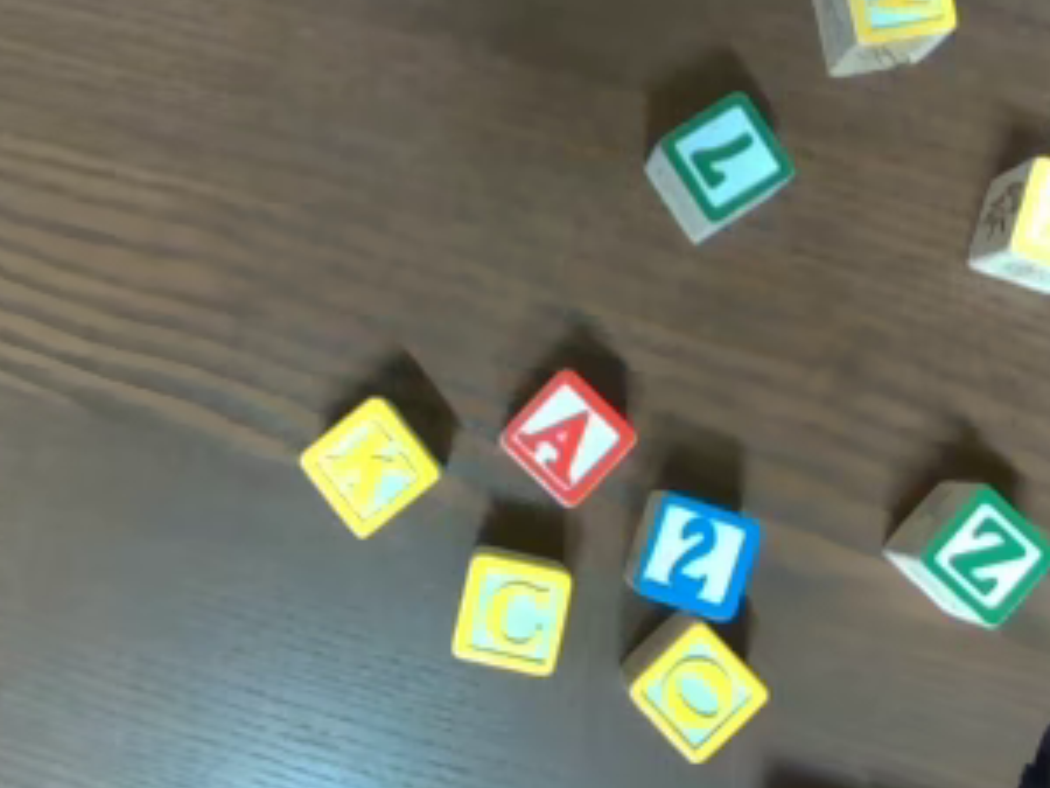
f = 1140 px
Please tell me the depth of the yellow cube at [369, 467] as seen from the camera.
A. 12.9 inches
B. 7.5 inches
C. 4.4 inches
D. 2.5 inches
A
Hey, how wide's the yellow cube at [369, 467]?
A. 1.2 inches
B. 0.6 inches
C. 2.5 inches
A
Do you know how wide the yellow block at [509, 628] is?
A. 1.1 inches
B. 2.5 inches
A
